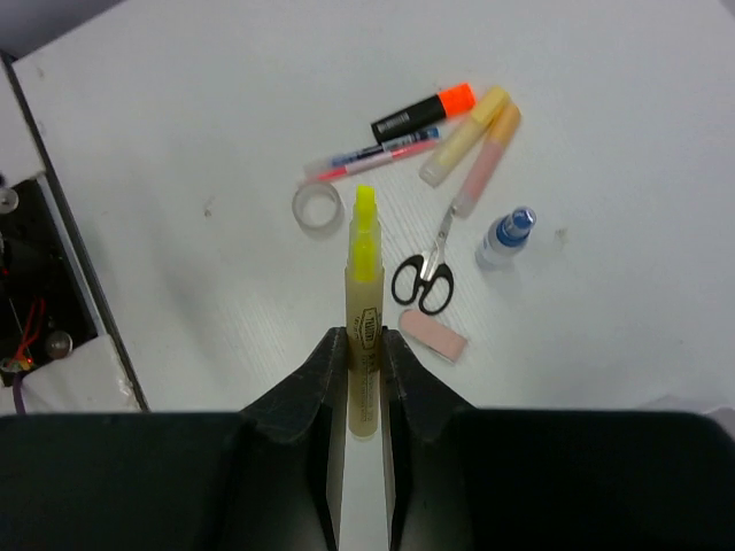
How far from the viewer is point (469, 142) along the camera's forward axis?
444mm

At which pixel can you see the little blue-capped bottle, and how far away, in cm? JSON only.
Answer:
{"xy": [505, 235], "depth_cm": 33.5}

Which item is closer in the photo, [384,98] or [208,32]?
[384,98]

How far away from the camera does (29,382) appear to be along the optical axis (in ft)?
1.531

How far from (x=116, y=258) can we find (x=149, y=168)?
0.104 metres

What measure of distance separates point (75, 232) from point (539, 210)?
0.487m

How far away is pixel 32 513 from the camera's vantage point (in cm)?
2.9

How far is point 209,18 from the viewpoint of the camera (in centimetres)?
50.7

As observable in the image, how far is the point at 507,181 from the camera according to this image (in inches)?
17.50

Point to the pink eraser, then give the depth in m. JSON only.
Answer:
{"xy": [434, 334], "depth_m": 0.399}

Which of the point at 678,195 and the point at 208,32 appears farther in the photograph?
the point at 208,32

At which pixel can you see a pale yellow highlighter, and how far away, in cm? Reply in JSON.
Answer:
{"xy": [464, 136], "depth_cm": 44.3}

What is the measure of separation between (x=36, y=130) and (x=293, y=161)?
1.015ft

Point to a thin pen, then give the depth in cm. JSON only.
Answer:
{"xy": [373, 153], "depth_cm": 45.6}

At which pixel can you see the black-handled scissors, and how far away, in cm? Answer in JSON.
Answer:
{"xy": [424, 270], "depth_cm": 43.8}

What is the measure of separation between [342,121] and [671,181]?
1.071 feet

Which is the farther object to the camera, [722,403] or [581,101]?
[581,101]

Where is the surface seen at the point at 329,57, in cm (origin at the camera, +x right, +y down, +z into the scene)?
(-3.7, -23.2, 48.4)

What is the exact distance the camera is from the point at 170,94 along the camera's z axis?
49.9 cm

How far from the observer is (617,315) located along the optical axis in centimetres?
41.7

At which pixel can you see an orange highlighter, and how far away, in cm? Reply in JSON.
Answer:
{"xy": [425, 113], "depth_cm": 44.9}

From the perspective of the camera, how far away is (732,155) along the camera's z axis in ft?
1.391

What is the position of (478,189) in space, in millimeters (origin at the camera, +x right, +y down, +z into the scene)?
(111, -81, 437)
